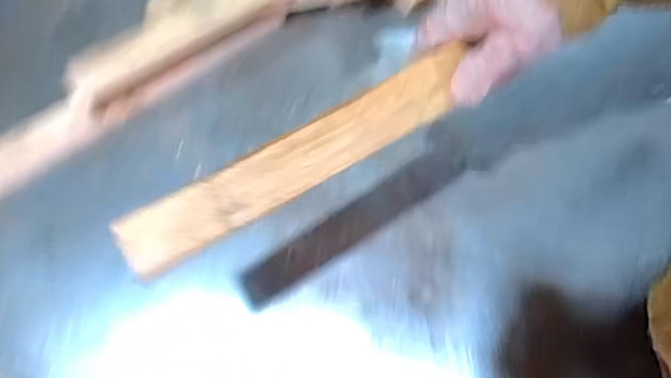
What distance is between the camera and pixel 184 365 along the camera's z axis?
63.8 cm

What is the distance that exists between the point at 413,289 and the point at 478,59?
229 mm

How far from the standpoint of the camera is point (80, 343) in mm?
601

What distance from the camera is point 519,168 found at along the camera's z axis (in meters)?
0.547

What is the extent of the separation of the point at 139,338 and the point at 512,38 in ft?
1.683

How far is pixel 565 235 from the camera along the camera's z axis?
0.543 meters

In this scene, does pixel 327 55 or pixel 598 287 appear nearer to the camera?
pixel 598 287

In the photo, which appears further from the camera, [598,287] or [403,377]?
[403,377]

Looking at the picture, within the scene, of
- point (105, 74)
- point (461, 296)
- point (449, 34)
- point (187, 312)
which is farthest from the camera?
point (187, 312)

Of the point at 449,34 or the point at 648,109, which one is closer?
the point at 449,34

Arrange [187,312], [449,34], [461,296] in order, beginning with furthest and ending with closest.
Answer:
[187,312] → [461,296] → [449,34]

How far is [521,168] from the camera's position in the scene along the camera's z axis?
0.548 meters

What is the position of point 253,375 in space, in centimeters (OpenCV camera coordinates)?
(-9.8, 22.3, 66.0)

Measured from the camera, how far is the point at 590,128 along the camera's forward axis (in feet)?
1.821

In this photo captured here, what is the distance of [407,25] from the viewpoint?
597 millimetres

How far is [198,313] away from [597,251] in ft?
1.474

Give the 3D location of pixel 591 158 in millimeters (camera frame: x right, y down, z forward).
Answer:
(259, -31, 558)

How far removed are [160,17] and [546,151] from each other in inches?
16.57

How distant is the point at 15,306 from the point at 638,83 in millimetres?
681

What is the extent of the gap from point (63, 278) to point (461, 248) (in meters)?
0.433

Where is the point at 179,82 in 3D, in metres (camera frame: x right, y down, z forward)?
(-0.165, -0.112, 0.584)

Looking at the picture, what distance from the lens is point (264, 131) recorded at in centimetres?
58.9

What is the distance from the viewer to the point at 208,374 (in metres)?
0.643
